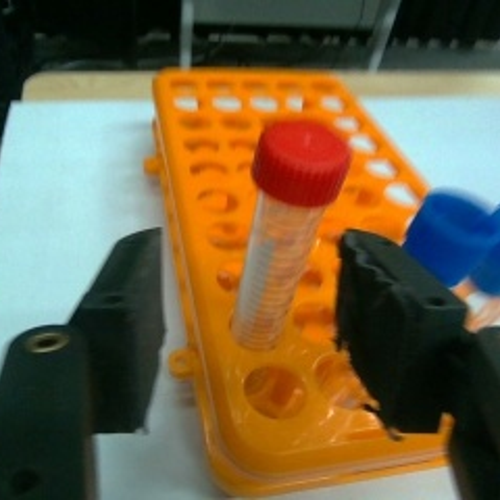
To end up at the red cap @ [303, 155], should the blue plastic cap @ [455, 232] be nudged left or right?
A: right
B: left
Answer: B
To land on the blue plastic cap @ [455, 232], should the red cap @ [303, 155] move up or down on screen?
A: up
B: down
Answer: B
